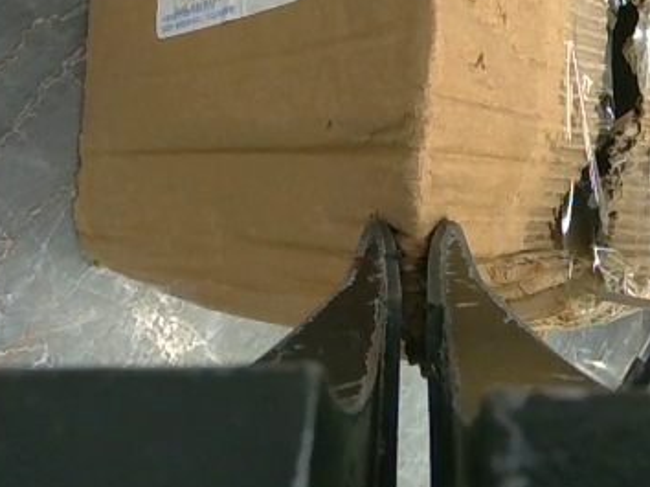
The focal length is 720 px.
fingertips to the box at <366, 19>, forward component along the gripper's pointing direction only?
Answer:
about 1.2 in
